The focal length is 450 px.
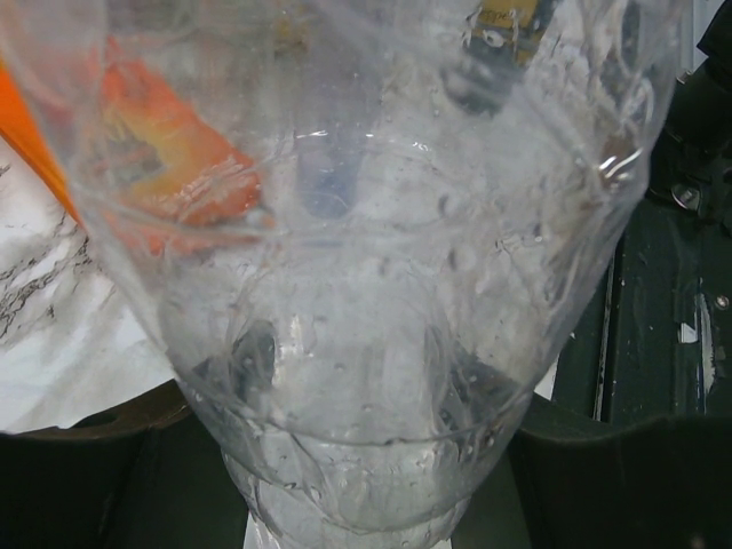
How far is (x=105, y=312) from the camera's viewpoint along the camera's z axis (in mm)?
253

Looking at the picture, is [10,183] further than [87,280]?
Yes

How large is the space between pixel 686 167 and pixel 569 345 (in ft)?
0.726

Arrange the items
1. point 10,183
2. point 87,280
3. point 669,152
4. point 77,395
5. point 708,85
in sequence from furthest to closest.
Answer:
point 669,152, point 708,85, point 10,183, point 87,280, point 77,395

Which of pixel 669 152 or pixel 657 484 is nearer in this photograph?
pixel 657 484

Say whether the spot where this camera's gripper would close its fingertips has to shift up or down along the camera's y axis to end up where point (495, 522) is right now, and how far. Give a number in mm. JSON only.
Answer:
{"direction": "down", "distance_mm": 20}

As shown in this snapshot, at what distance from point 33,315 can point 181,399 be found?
217 mm

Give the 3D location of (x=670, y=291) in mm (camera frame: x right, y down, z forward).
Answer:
(227, 8, 334)

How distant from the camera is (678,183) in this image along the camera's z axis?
38.2 centimetres

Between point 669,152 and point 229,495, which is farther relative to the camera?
point 669,152

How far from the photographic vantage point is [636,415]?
0.282 meters

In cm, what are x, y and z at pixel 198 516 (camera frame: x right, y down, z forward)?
(-3.2, 4.4, 8.2)

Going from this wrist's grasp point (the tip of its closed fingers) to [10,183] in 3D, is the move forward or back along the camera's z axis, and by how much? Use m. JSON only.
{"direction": "forward", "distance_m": 0.132}

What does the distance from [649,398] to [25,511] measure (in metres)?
0.330

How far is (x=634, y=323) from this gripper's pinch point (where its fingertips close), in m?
0.257

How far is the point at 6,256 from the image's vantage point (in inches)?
10.16

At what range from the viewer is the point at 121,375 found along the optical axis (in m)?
0.238

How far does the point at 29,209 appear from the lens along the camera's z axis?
27.5cm

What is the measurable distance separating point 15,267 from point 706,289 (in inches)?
18.43

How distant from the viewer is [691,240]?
0.361 meters

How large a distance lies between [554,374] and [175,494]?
0.884ft

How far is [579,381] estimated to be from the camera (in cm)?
29.1

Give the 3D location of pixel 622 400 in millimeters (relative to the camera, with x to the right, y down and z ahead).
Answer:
(163, 78, 286)

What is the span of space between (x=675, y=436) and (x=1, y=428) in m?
0.280

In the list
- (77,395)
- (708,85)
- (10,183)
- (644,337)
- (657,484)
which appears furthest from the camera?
(708,85)

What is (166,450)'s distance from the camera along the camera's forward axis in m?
0.069

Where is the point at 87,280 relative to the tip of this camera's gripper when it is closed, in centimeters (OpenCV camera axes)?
(-15.8, -1.8, 11.0)
